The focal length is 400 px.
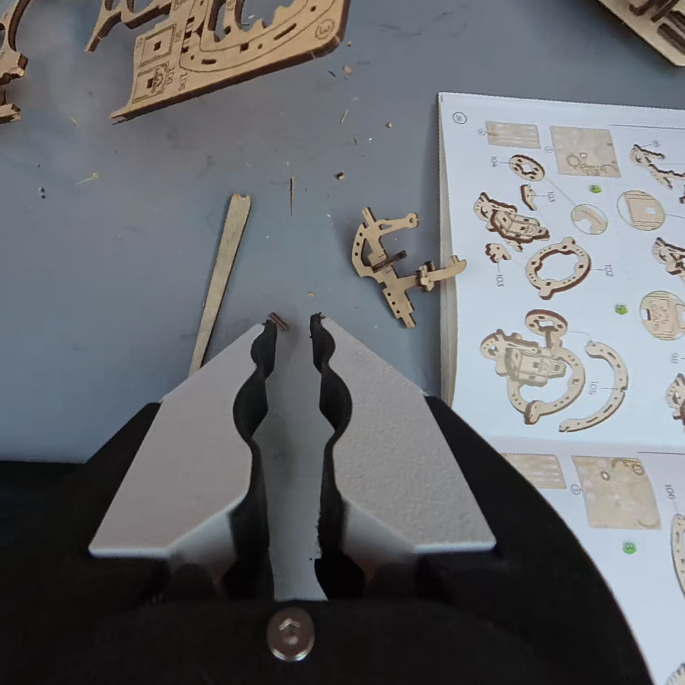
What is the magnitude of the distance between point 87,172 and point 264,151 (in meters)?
0.076

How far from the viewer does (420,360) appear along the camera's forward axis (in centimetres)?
17.0

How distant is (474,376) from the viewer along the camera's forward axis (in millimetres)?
156

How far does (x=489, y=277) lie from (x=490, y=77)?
104 millimetres

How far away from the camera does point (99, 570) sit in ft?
0.184

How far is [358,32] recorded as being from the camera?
0.630 ft

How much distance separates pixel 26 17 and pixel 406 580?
25.9cm

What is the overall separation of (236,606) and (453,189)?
0.170 metres

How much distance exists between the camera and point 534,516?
0.235ft

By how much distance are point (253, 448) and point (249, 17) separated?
20.2 cm

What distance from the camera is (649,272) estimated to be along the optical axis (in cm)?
17.6

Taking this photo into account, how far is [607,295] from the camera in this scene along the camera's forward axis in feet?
0.558

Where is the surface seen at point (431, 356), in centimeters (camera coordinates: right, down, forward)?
(3.6, 0.6, 17.1)

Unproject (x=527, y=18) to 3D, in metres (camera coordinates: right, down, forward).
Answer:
(0.086, -0.153, 0.206)

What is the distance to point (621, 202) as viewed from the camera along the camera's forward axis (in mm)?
186

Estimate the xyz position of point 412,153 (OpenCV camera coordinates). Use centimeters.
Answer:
(3.0, -8.4, 18.6)

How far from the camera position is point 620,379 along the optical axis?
165 mm

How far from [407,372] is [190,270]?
10.0cm
